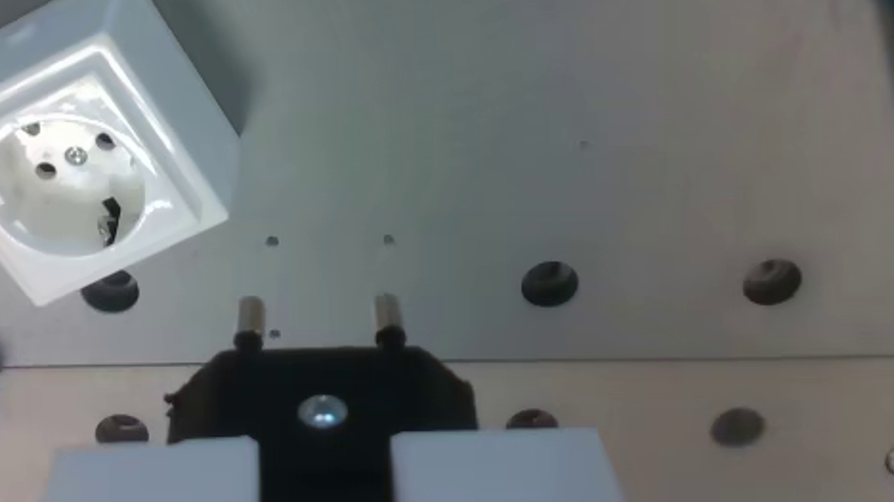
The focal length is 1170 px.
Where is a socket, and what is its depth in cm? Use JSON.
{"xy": [73, 134], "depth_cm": 30.2}
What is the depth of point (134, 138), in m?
0.285
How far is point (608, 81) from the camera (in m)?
0.331
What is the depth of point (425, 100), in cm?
33.3
